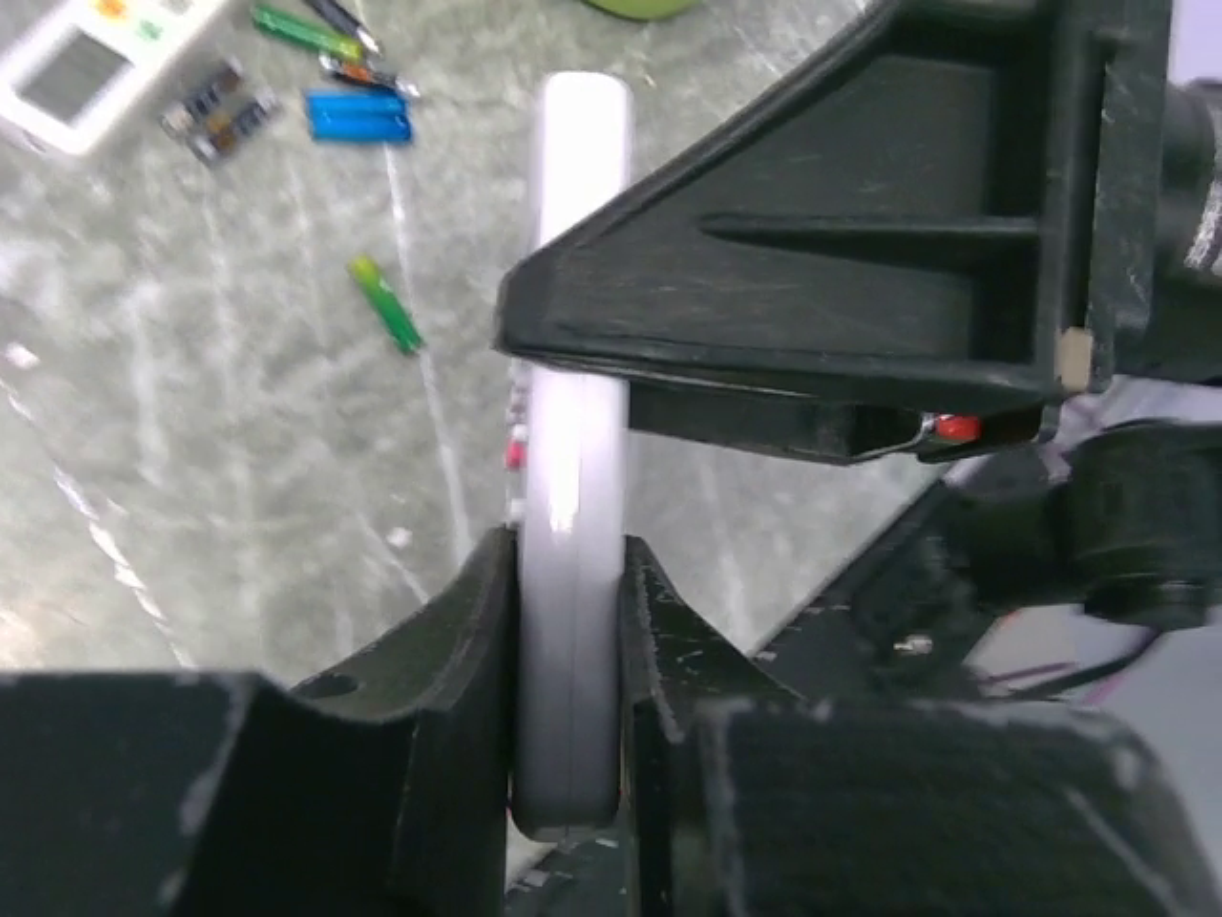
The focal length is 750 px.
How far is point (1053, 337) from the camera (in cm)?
11.0
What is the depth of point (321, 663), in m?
0.273
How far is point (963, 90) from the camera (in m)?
0.123
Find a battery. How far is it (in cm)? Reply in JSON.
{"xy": [184, 115], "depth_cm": 29.6}
